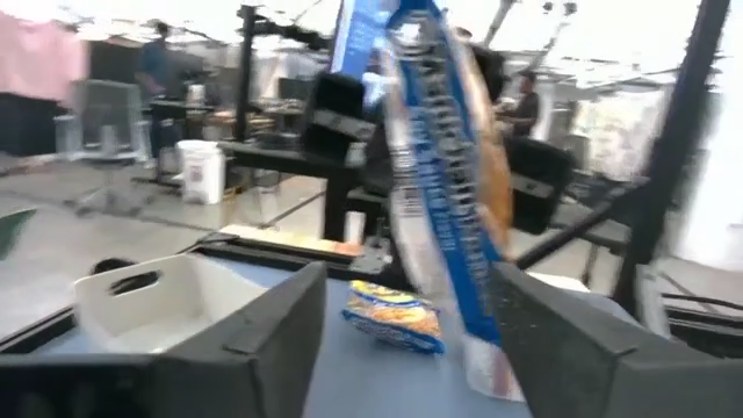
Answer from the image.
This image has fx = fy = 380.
Input: how long the yellow Maruchan packet is? Answer in centimetres.
Output: 12.0
